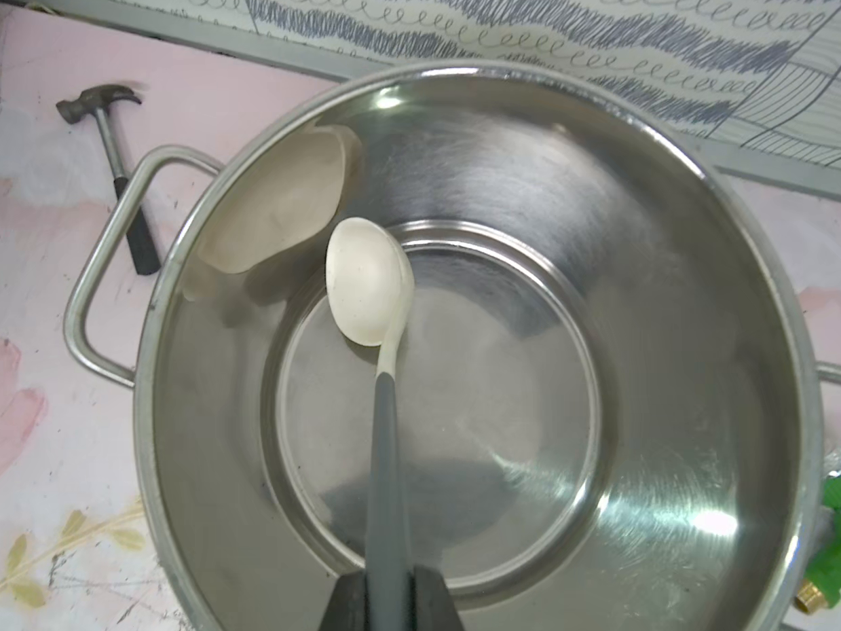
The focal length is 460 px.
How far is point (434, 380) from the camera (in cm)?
34.4
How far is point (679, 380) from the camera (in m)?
0.247
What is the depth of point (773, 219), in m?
0.359
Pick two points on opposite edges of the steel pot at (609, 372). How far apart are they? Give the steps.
Actual size: about 26.2 cm
Edge pixels: (160, 556), (789, 283)
Size in the image = sqrt((789 - 160)^2 + (556 - 283)^2) = 686 px
